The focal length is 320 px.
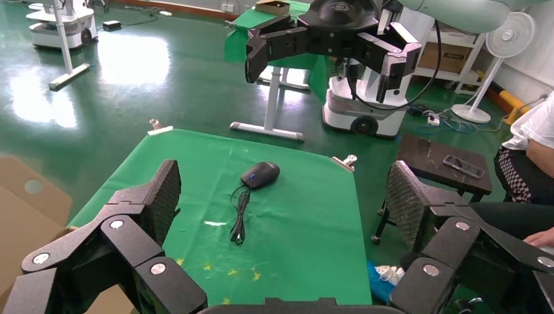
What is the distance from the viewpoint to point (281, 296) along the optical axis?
21.43 inches

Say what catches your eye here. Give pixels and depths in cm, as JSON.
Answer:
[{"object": "mouse", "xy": [260, 175], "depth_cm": 76.7}]

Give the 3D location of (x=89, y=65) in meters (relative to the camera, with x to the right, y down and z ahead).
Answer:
(-1.673, -0.813, 2.795)

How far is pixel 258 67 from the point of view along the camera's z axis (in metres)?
0.268

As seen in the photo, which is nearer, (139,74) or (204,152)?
(204,152)

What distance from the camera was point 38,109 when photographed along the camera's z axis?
7.000ft

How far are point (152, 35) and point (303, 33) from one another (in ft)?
13.080

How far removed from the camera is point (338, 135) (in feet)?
7.821

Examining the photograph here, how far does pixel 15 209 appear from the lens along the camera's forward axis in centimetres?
49.6

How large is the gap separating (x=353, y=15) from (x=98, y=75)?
114.77 inches

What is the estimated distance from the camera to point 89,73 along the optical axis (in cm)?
269.1

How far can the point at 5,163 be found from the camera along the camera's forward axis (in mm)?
537

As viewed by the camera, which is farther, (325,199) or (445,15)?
(325,199)

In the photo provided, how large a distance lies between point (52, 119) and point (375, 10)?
7.713ft

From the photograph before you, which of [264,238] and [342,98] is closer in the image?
[264,238]

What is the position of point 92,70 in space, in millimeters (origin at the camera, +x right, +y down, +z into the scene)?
(-1622, -762, 2755)

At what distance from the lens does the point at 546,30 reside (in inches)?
117.13

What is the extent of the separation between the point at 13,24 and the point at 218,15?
2.396 m
